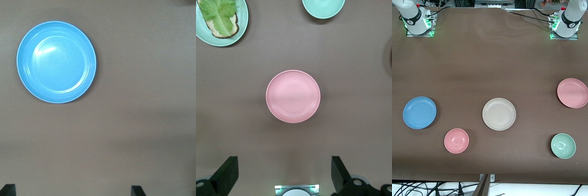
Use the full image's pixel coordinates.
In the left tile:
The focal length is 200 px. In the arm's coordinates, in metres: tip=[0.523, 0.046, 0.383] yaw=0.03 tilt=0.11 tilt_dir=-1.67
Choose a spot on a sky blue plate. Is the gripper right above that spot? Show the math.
Sky blue plate: pixel (56, 61)
Going straight down, the gripper lands at: (84, 109)
Error right in the image ≈ -0.069 m
Error up in the image ≈ 0.125 m
Image right, in the arm's axes = (cos(yaw), sin(yaw)) = (cos(0.03), sin(0.03)) = (1.000, 0.030)
Image up, in the arm's axes = (-sin(yaw), cos(yaw)) = (-0.030, 1.000)
Move = error right * image right + error up * image up = -0.069 * (1.000, 0.030) + 0.125 * (-0.030, 1.000) = (-0.073, 0.123) m
New position = tip + move = (0.523, 0.046) + (-0.073, 0.123) = (0.450, 0.169) m
Length of the move = sqrt((-0.073)^2 + 0.123^2) = 0.143 m
Lined up (within 0.02 m)? 0.143 >= 0.02, so no
